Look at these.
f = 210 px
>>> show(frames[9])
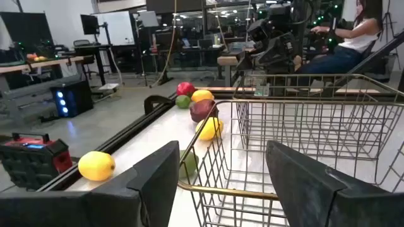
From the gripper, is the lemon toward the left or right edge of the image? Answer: left
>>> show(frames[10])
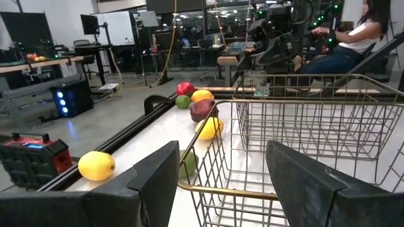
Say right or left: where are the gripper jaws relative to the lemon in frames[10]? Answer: right
